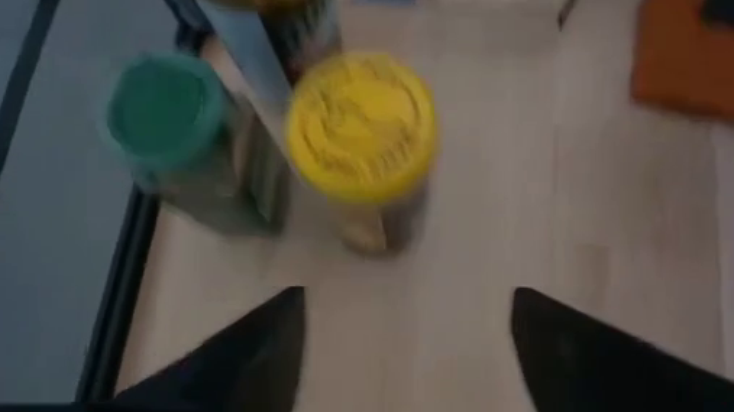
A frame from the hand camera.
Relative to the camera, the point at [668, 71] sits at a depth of 16.0 in.
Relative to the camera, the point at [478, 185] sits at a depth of 15.7 in.
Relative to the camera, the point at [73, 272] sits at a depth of 48.6 in.
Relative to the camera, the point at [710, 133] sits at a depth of 15.5 in.
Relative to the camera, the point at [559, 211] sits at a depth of 15.2 in.
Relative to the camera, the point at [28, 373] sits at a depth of 45.7 in.
